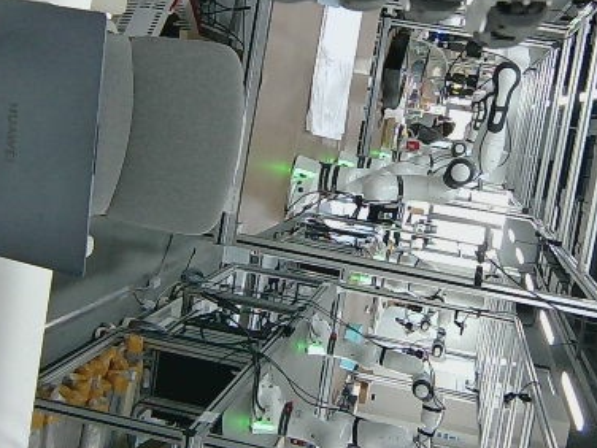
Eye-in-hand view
measured depth of the spot at pixel (x=42, y=224) = 92 centimeters
Euclidean distance the spot at pixel (x=418, y=8) to the spot at pixel (x=205, y=107) = 109 centimeters
the spot at pixel (x=16, y=412) / the spot at pixel (x=146, y=73) distance = 57 centimeters
